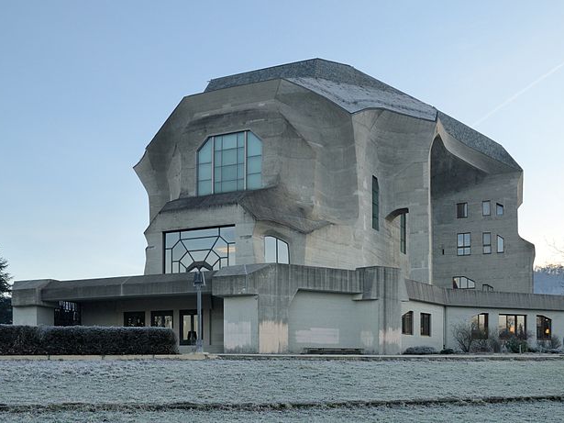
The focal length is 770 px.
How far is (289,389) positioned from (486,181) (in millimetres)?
43193

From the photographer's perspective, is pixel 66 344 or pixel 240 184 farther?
pixel 240 184

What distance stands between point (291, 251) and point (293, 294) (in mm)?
7470

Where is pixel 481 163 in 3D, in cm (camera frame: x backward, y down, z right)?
(-5591, -352, 1467)

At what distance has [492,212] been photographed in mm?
56122

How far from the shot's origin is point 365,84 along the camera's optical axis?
55.5 metres

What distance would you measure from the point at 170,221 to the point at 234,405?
28.7 metres

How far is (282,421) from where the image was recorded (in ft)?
44.3

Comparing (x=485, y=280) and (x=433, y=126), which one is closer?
(x=433, y=126)

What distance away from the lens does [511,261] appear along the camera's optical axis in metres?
54.7

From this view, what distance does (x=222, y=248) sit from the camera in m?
40.6

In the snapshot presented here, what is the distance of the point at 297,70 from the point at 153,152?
39.3 ft

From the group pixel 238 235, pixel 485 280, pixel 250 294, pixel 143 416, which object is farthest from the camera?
pixel 485 280

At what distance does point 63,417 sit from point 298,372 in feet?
26.6

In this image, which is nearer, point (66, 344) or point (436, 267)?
point (66, 344)

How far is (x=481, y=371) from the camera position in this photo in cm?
2224

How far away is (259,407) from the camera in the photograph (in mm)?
14676

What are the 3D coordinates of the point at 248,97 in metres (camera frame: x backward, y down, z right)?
(-44.61, -6.61, -1.97)

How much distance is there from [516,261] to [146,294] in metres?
29.1

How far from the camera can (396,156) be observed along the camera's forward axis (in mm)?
47041

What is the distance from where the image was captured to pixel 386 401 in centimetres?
1560

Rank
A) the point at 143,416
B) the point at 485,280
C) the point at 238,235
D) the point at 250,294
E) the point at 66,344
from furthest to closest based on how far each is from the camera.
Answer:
the point at 485,280 > the point at 238,235 > the point at 250,294 > the point at 66,344 > the point at 143,416

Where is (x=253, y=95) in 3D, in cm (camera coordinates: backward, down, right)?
(-4444, -670, -164)
